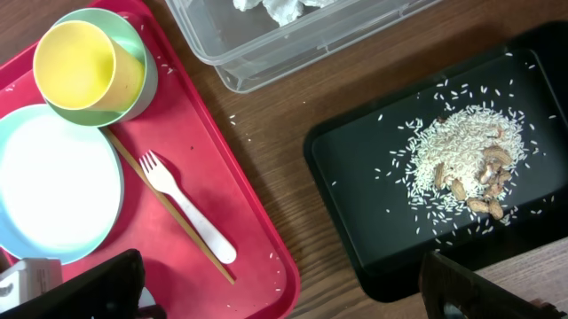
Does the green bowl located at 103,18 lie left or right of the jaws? Left
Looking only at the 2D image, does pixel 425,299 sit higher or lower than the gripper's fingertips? Lower
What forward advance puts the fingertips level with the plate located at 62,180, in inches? 8.8 in
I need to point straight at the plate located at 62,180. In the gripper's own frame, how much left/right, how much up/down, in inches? 10.3 in left; 3.7 in down
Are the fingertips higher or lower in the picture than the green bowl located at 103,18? Lower
